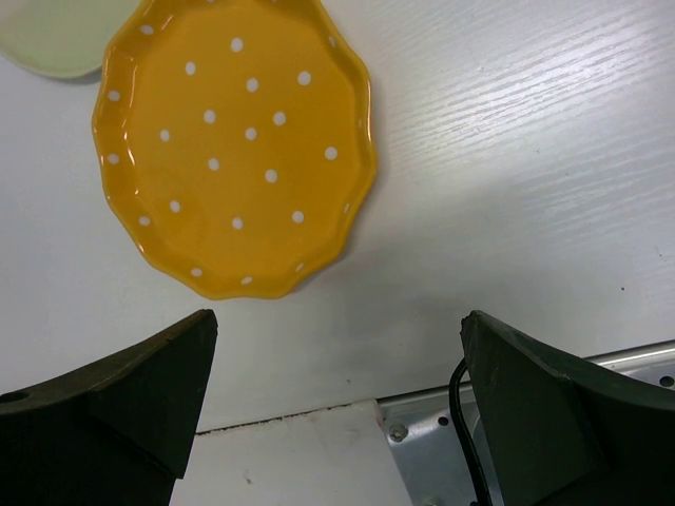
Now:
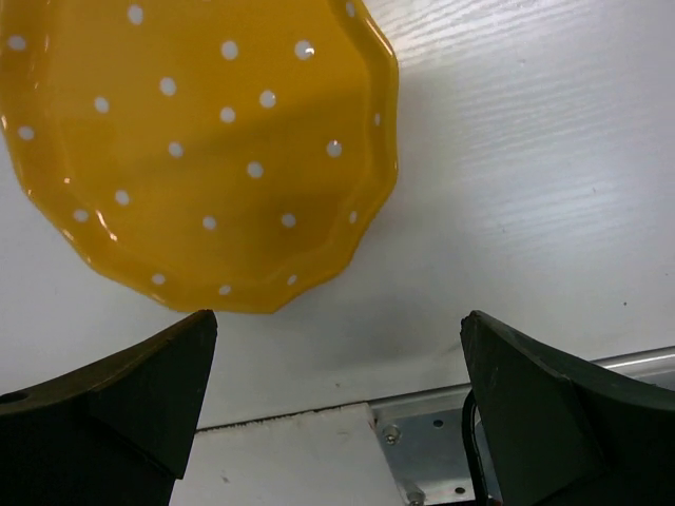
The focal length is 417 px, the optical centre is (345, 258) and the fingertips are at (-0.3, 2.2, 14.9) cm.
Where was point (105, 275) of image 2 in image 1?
[159, 269]
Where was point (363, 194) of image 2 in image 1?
[353, 188]
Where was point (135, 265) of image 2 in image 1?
[180, 260]
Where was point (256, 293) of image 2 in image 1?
[270, 281]
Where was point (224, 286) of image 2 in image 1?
[246, 277]
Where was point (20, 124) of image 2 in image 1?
[110, 152]
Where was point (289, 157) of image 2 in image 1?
[296, 163]
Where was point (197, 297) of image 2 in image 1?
[224, 287]
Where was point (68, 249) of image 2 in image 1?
[133, 247]
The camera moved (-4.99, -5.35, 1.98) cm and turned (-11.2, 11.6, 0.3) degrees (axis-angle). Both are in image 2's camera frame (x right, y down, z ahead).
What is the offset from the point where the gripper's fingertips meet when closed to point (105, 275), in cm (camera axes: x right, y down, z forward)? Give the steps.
Same point in image 1: (159, 269)
Lens distortion: small
With the camera's turn undone = (159, 269) rotated by (11.2, -11.6, -0.3) degrees = (42, 184)
Parallax in y = 184 - 275 = -91 px
Pixels from centre = 184 - 258 = -74 px
Depth = (focal length * move down - pixels from centre * move ahead) / parallax = (417 * (-5.35) - (-74) * 1.98) / (-91) = (-2230.95 - (-146.52)) / (-91) = -2084.43 / (-91) = 22.9 cm
Right of the camera = (x - centre x) * depth / focal length = (105 - 345) * 22.9 / 417 = -13.2 cm
Down from the camera = (y - centre y) * depth / focal length = (275 - 258) * 22.9 / 417 = 0.9 cm
Offset = (right, down, depth) - fingertips = (-13.2, 0.9, 22.9) - (-0.3, 2.2, 14.9) = (-12.9, -1.3, 8.0) cm
If I closed now, would that point be between the fingertips? no
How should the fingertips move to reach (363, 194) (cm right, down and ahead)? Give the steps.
Same point in image 1: (353, 188)
Lens distortion: small
With the camera's turn undone = (353, 188) rotated by (11.2, -11.6, -0.3) degrees = (265, 98)
Parallax in x = 265 - 363 = -98 px
Pixels from centre = 265 - 345 = -80 px
Depth = (focal length * move right - pixels from centre * move ahead) / parallax = (417 * (-4.99) - (-80) * 1.98) / (-98) = (-2080.83 - (-158.4)) / (-98) = -1922.43 / (-98) = 19.6 cm
Right of the camera = (x - centre x) * depth / focal length = (363 - 345) * 19.6 / 417 = 0.8 cm
Down from the camera = (y - centre y) * depth / focal length = (194 - 258) * 19.6 / 417 = -3.0 cm
Offset = (right, down, depth) - fingertips = (0.8, -3.0, 19.6) - (-0.3, 2.2, 14.9) = (1.1, -5.2, 4.7) cm
If I closed now, would that point be between the fingertips? no
